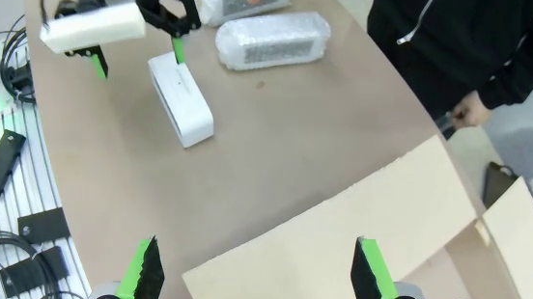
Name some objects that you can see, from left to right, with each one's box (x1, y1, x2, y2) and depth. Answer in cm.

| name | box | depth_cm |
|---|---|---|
| black rectangular plate | [18, 207, 70, 244] | 58.5 |
| white plastic box | [149, 52, 214, 148] | 45.3 |
| bubble-wrapped package | [216, 13, 331, 70] | 49.9 |

